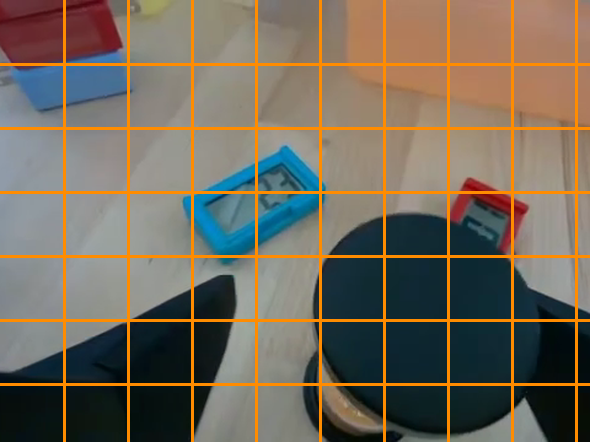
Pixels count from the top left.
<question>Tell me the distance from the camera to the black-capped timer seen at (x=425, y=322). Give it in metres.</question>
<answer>0.076</answer>
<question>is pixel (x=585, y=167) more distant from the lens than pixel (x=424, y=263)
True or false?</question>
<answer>True</answer>
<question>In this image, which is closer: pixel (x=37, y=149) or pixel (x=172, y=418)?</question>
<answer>pixel (x=172, y=418)</answer>
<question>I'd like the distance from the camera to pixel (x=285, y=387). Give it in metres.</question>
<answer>0.162</answer>
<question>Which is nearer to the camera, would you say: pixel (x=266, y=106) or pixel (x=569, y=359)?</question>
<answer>pixel (x=569, y=359)</answer>
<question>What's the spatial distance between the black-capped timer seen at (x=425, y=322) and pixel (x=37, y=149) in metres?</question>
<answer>0.233</answer>
